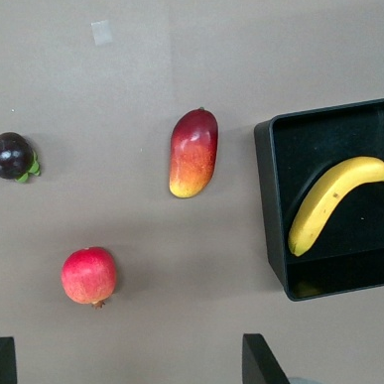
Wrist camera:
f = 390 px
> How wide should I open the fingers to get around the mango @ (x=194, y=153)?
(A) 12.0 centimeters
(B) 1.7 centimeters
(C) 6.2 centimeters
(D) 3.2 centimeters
C
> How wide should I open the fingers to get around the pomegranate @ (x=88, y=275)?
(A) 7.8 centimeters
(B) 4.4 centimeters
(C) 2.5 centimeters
A
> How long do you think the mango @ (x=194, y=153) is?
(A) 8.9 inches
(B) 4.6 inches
B
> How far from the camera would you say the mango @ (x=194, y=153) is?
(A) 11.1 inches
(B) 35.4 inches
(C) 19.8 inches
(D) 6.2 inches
C
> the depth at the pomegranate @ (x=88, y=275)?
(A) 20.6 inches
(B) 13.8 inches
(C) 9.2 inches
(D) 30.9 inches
A
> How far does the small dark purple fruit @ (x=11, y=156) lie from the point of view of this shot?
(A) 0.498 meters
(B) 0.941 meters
A
